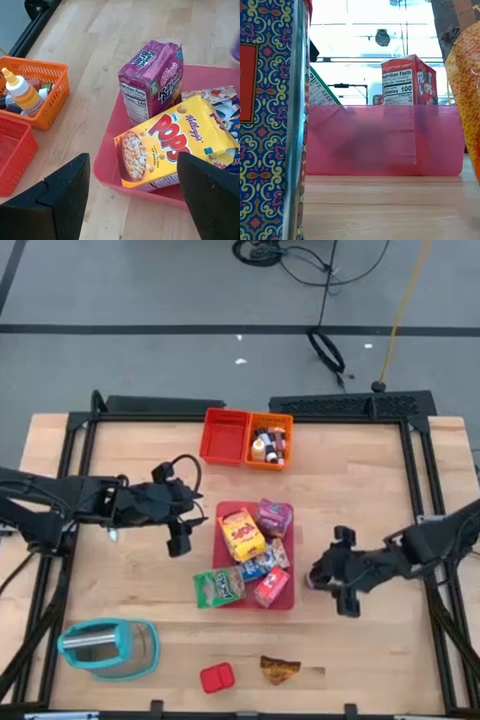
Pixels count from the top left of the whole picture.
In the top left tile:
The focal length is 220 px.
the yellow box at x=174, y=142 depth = 23.5 cm
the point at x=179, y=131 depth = 23.8 cm
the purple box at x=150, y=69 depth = 23.2 cm
